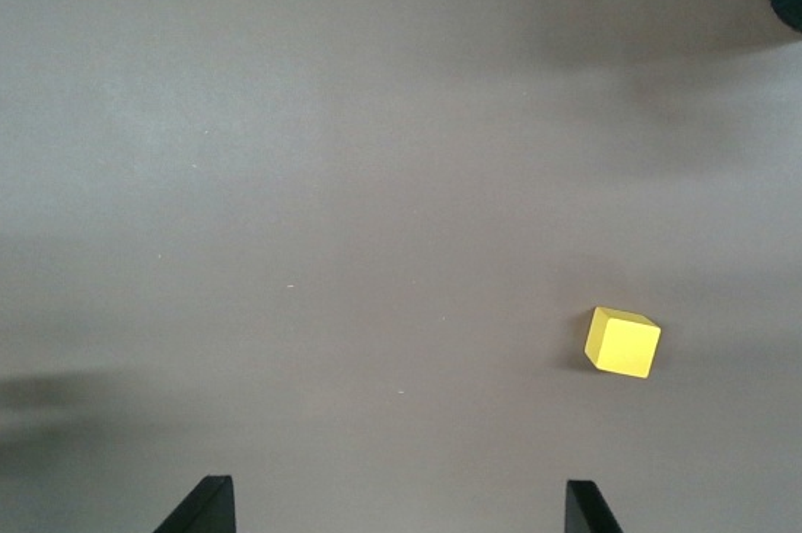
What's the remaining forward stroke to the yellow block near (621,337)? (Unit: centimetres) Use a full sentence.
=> The axial distance from the jaws to the yellow block near (621,337) is 34.5 centimetres.
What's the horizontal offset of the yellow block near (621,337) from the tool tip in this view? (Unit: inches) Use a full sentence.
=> The lateral move that lines the hand up with the yellow block near (621,337) is 6.9 inches right.
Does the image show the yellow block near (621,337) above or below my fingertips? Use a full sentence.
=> In the image, the yellow block near (621,337) is above the fingertips.
